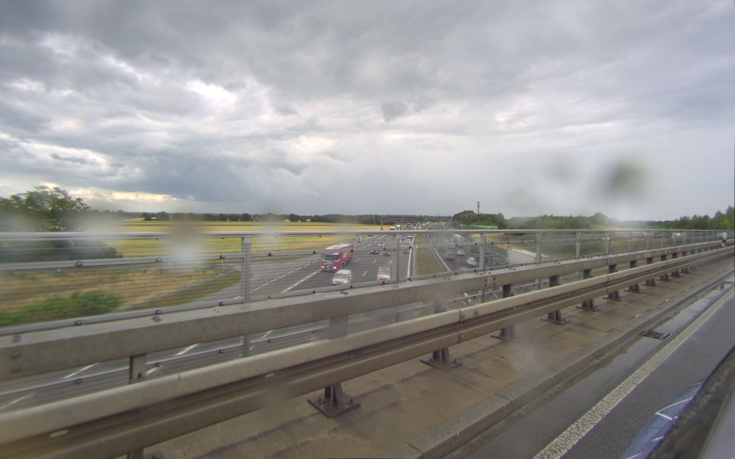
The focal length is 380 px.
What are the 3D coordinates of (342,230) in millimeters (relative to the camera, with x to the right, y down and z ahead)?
(-223, 50, 4150)

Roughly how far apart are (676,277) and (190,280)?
188 ft

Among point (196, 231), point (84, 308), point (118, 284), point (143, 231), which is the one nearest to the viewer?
point (143, 231)

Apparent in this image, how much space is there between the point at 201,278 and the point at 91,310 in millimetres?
24261

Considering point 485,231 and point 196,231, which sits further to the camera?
point 485,231

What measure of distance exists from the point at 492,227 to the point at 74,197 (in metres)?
82.1

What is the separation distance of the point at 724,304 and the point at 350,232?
25.0 feet

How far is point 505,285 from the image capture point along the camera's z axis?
4906 centimetres

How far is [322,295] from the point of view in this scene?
37888 mm

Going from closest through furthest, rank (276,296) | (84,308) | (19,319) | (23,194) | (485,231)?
(485,231)
(19,319)
(84,308)
(276,296)
(23,194)

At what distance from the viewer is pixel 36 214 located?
62.0m

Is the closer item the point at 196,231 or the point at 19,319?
the point at 196,231

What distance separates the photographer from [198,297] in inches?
1626

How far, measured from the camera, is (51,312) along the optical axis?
97.4 feet

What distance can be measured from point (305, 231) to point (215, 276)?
55.6m

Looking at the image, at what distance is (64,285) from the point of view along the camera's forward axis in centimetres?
5192

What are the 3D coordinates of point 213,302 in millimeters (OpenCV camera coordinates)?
(-15201, 7594, 38604)

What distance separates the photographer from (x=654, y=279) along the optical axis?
8985 mm

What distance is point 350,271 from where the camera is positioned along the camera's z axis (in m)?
51.5

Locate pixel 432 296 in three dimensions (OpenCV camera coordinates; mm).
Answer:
(7763, 7562, 41997)

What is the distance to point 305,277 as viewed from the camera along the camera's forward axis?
186 ft

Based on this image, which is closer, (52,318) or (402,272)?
(402,272)

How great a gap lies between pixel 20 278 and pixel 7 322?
33.5 meters
